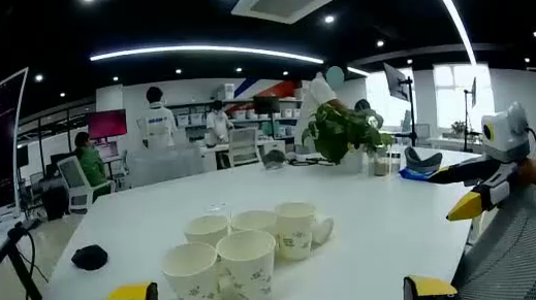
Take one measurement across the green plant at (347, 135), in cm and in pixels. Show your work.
Actual size ≈ 28.8 cm
Endpoints: (316, 112), (368, 152)
Size in pixels = sqrt((368 - 316)^2 + (152 - 112)^2) = 66 px
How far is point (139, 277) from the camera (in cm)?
30.3
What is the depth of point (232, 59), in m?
4.665
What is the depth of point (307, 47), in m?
4.366
